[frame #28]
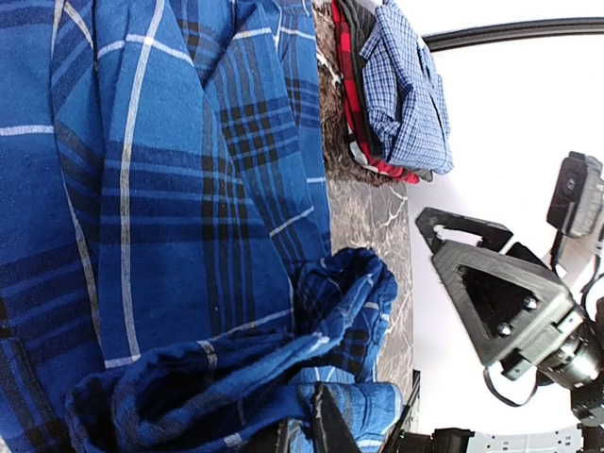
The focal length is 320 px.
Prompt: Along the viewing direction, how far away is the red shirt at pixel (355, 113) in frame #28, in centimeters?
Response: 33.8 cm

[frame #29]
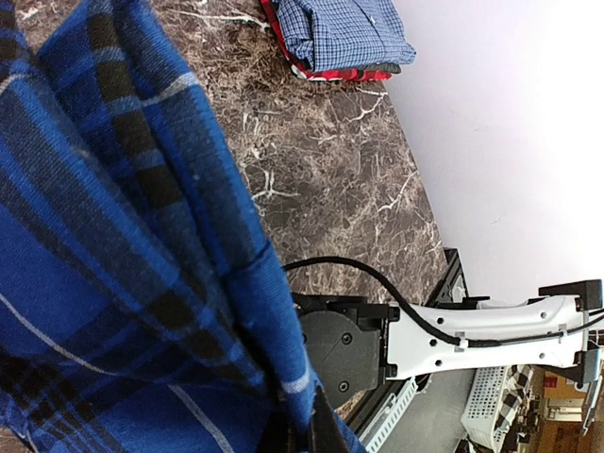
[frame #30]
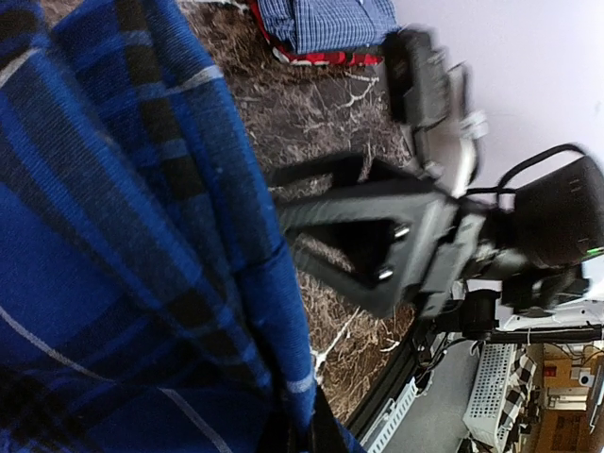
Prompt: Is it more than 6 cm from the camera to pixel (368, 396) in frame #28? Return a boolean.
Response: True

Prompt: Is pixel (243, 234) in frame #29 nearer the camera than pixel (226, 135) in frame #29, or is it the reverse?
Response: Pixel (243, 234) in frame #29

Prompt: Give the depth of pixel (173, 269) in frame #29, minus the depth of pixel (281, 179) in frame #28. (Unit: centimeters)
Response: -13.5 cm

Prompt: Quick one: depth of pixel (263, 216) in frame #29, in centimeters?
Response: 36.5 cm

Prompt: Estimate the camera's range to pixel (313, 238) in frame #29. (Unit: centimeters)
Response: 41.2 cm

